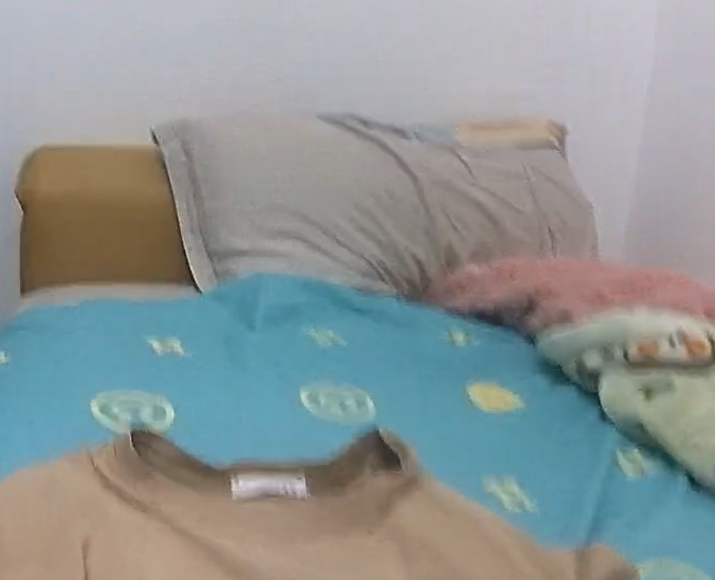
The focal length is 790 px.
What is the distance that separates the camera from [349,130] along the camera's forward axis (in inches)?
47.25

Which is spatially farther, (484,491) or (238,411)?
(238,411)

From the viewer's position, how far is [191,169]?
1133mm

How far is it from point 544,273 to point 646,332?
22.8cm

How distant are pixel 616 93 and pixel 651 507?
98.7 centimetres

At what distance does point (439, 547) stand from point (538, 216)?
2.728 feet

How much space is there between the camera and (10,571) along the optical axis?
0.413 metres

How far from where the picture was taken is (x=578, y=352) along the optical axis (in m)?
0.910

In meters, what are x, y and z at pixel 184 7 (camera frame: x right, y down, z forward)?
(-0.265, -0.472, 1.221)

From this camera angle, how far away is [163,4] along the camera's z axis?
121.3cm

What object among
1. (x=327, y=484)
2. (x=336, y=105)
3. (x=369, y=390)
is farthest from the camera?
(x=336, y=105)

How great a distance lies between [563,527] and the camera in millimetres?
603

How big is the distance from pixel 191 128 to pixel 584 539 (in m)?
0.832

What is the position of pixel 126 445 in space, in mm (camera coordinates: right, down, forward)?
(-175, 116, 572)

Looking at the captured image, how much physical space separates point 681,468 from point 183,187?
0.769 m

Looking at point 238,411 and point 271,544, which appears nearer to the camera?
point 271,544

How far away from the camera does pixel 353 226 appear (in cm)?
113.0

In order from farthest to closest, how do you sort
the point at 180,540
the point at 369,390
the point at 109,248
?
1. the point at 109,248
2. the point at 369,390
3. the point at 180,540

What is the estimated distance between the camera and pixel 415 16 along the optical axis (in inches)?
51.80

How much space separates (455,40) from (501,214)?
34.9 centimetres

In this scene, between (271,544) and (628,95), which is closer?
(271,544)

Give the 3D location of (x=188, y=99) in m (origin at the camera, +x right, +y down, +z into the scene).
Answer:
(-0.267, -0.319, 1.258)

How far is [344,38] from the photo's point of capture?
1.296 metres
